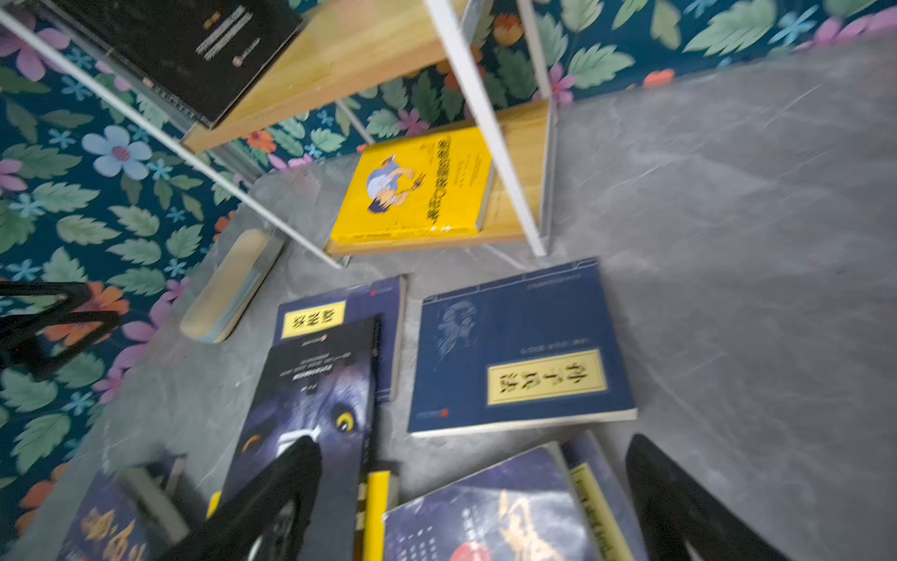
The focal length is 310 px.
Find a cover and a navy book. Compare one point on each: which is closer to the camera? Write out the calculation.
Cover: pixel (509, 513), depth ≈ 20.2 cm
Navy book: pixel (518, 353), depth ≈ 27.0 cm
Compare the depths: 20.2 < 27.0
Answer: cover
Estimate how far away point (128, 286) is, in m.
0.60
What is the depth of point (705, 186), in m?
0.29
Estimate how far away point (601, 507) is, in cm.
19.8
